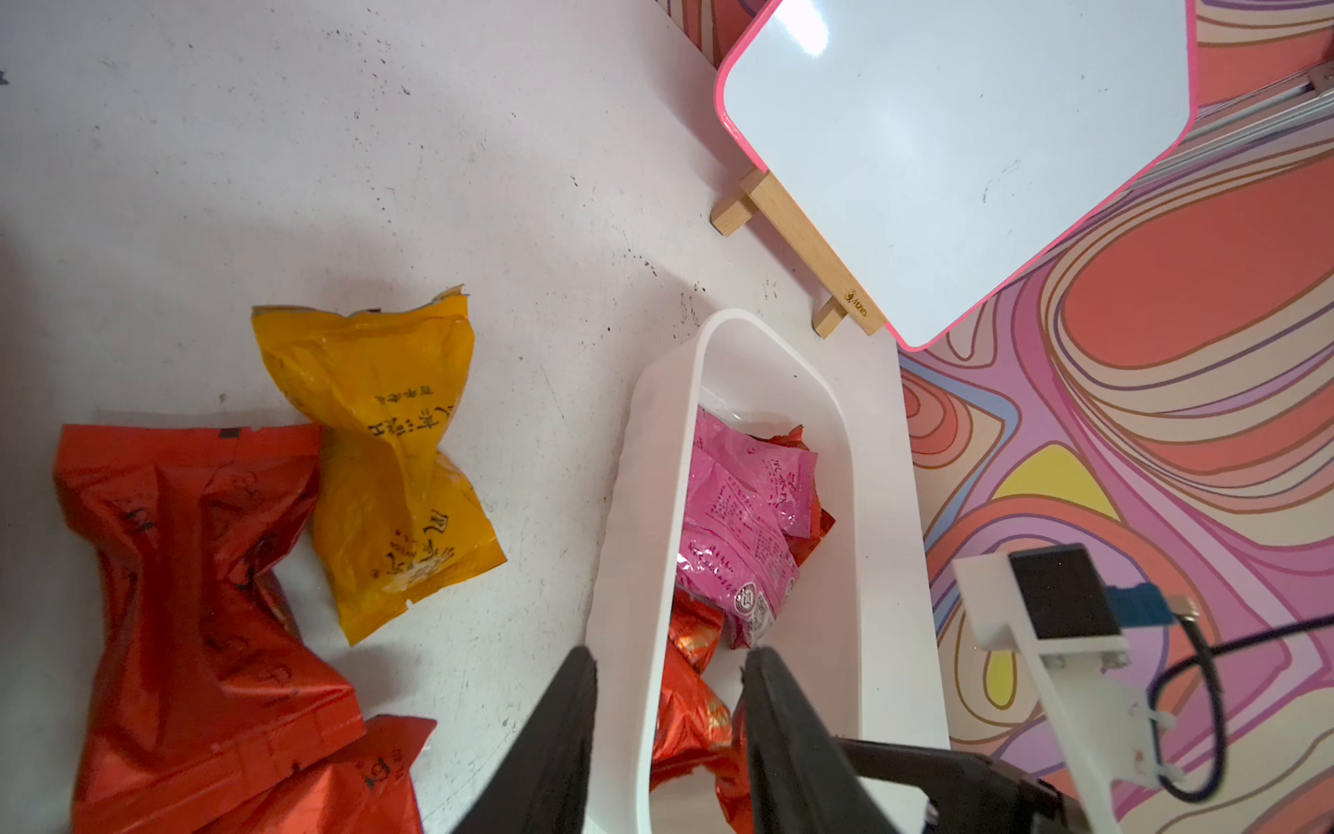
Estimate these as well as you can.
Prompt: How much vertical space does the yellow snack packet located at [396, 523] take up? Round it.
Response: 6 centimeters.

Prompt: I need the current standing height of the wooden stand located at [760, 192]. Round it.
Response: 5 centimeters.

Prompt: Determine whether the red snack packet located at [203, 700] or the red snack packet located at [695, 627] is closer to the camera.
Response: The red snack packet located at [203, 700].

